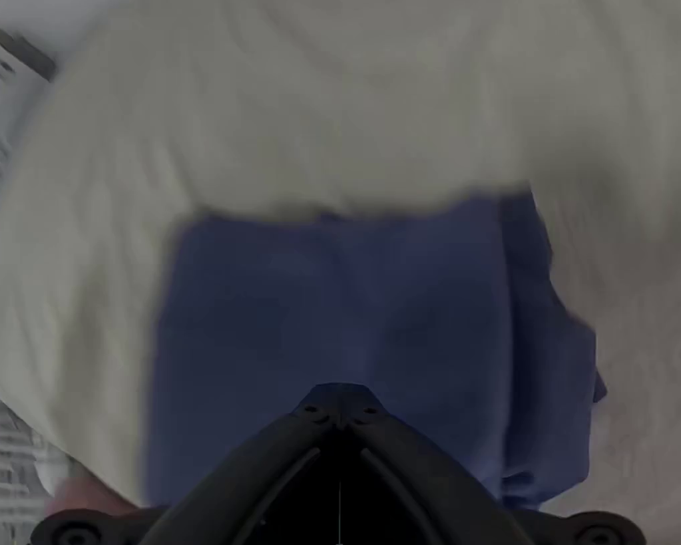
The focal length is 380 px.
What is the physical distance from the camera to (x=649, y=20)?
136 millimetres

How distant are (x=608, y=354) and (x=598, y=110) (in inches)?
4.72

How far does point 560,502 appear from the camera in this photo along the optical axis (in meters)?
0.125

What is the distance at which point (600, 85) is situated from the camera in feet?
0.498

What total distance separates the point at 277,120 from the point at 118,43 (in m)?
0.600

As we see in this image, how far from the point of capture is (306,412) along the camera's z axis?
0.093 metres

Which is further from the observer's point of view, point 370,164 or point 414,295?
point 370,164

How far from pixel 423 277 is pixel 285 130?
0.153 meters

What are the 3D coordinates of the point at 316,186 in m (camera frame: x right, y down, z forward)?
(-0.015, -0.052, 0.225)

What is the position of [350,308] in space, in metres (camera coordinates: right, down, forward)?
(0.005, 0.018, 0.183)

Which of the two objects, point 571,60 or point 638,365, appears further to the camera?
point 571,60

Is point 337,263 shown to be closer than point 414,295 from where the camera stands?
No

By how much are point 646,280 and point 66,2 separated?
1.686m

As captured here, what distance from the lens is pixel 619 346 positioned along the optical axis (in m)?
0.130

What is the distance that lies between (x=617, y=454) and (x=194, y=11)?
615mm

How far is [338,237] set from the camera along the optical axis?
20.0 centimetres

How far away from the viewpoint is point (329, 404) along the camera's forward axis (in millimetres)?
97

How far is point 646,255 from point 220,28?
43.9 centimetres

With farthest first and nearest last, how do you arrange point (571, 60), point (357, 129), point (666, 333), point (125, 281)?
point (125, 281)
point (357, 129)
point (571, 60)
point (666, 333)

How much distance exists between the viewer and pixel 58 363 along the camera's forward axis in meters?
0.334

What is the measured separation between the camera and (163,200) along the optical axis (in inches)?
11.84

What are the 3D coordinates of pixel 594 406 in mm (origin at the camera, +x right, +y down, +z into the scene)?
(105, 59, 130)

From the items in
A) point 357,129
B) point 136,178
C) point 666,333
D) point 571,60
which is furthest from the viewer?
point 136,178
